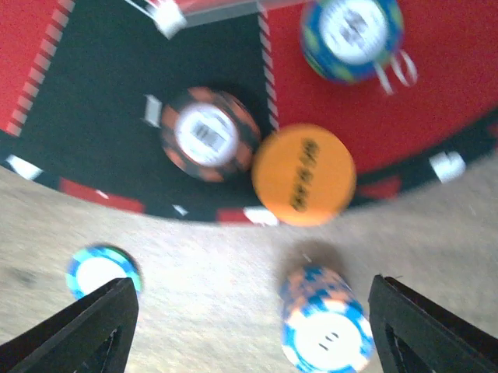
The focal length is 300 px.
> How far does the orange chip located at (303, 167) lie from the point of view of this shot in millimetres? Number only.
149
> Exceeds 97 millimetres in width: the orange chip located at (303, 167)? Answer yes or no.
no
